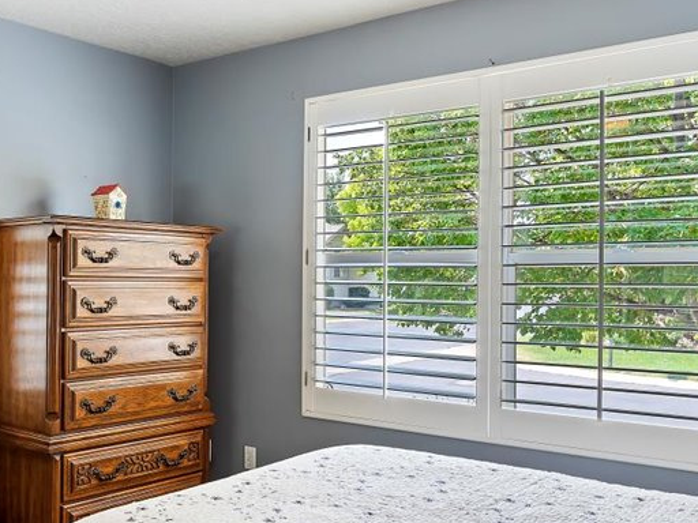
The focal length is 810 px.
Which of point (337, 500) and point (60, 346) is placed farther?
point (60, 346)

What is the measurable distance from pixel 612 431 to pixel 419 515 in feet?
4.80

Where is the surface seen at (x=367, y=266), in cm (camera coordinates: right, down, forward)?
(7, 2, 402)

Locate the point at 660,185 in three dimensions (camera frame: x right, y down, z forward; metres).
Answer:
(1.15, -0.29, 3.38)

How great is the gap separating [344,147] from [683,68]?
4.90 feet

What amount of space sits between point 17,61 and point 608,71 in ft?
8.82

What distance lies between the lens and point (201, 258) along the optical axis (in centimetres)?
420

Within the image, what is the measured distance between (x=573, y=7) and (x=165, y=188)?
93.6 inches

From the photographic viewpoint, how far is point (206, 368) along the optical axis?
14.1 feet

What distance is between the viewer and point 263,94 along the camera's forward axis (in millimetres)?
4425

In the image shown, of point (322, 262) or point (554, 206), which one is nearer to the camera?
point (554, 206)

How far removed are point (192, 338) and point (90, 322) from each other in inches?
27.3

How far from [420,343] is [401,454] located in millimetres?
960

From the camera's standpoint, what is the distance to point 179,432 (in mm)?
4005

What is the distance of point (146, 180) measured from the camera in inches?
181

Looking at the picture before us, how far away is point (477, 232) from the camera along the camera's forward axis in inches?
147

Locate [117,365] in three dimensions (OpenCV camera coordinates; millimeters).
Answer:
(-1093, 493, 3689)

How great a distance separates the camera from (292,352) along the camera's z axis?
426cm

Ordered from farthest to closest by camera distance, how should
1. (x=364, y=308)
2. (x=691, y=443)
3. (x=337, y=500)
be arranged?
(x=364, y=308)
(x=691, y=443)
(x=337, y=500)

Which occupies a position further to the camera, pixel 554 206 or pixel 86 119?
pixel 86 119

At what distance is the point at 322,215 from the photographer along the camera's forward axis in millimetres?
4186

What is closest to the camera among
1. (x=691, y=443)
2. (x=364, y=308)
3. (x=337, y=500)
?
(x=337, y=500)

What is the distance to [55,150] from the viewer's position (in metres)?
4.03
